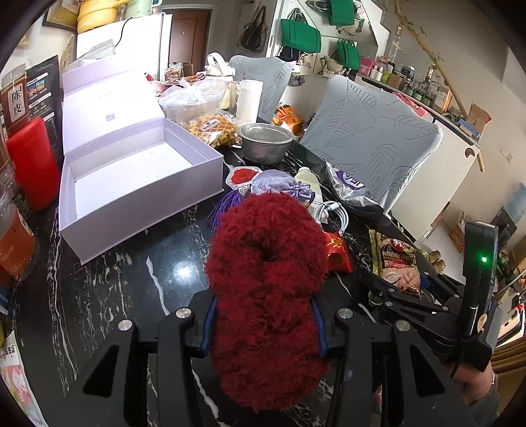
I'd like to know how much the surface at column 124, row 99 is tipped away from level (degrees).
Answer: roughly 29 degrees
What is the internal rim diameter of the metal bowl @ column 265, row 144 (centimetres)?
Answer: roughly 8.9 centimetres
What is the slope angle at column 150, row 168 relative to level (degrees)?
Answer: roughly 1 degree
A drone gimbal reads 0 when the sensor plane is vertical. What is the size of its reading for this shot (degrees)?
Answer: roughly 43 degrees
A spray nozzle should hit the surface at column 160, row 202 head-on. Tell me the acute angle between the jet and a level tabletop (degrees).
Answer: roughly 1 degree
